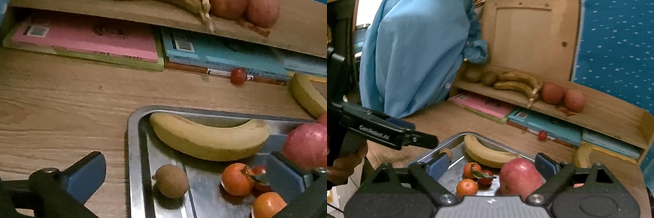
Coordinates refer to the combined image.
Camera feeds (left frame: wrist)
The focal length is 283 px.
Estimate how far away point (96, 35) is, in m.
0.392
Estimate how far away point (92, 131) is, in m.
0.259
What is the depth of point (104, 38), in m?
0.393
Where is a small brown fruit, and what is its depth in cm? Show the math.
Pixel: (171, 181)
Opposite edges: (159, 191), (185, 172)
Apparent size = √((185 - 159)² + (191 - 172)²) = 32 px
Real size ≈ 2.5 cm
Depth = focal length · real size / apparent size = 283 · 2.5 / 32 = 22.1 cm
